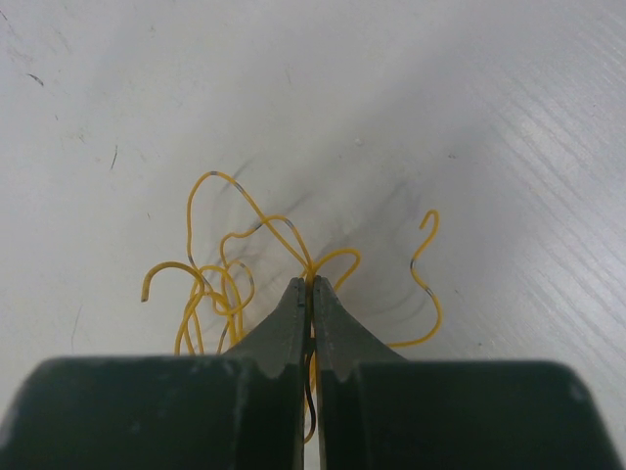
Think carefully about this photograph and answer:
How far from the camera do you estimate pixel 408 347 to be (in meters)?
0.159

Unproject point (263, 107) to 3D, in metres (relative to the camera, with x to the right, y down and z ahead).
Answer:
(-0.022, -0.057, 0.164)

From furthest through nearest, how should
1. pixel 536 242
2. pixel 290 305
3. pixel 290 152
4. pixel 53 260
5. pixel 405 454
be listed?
pixel 53 260
pixel 290 152
pixel 536 242
pixel 290 305
pixel 405 454

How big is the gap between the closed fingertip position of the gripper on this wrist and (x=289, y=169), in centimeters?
5.1

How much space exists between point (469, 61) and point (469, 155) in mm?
32

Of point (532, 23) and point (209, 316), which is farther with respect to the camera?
point (209, 316)

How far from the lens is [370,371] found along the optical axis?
33 mm

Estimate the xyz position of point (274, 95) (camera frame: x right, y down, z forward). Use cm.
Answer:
(-1.7, -6.1, 16.1)

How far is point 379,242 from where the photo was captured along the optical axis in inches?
6.12

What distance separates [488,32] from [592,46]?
3.1 centimetres

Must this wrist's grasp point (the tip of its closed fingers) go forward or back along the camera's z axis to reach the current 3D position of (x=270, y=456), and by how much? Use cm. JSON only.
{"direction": "back", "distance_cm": 9.7}

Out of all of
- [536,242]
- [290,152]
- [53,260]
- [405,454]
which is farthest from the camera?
[53,260]

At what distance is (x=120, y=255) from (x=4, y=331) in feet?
0.438

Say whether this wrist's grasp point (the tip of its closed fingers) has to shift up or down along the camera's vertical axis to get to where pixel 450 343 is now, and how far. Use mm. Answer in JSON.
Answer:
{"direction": "down", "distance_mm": 24}

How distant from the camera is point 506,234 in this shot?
0.452 feet

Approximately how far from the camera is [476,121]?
0.135 m

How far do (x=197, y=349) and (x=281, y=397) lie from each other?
0.171 metres

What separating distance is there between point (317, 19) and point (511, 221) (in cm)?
10.7

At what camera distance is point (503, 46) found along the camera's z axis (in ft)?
0.420

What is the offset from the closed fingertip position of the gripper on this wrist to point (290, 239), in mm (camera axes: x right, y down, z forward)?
(-9, -18, 21)

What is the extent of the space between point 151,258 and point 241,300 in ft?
0.188

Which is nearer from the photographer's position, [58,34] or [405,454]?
[405,454]

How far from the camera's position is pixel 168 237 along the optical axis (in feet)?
0.641

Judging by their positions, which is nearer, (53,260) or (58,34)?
(58,34)

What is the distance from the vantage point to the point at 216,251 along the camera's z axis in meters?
0.186

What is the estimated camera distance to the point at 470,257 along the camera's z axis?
144 mm

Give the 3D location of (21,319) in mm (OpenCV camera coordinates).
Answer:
(-197, 53, 254)
